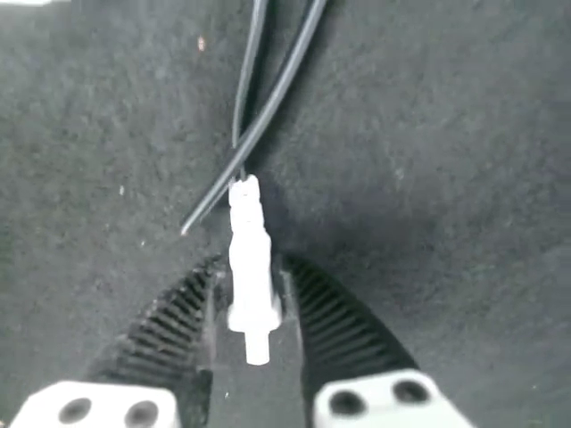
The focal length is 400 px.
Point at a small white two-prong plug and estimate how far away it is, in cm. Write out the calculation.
Pixel: (249, 276)
Endpoints: (254, 176), (254, 365)
Size in pixels = 365 - 176 = 189 px
Actual size ~ 5.7 cm
Distance from the camera = focal length * actual size / size in pixels = 400 * 5.7 / 189 = 12.1 cm
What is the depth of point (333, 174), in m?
0.11
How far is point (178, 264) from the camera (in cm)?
13.0
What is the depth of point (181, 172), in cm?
11.3
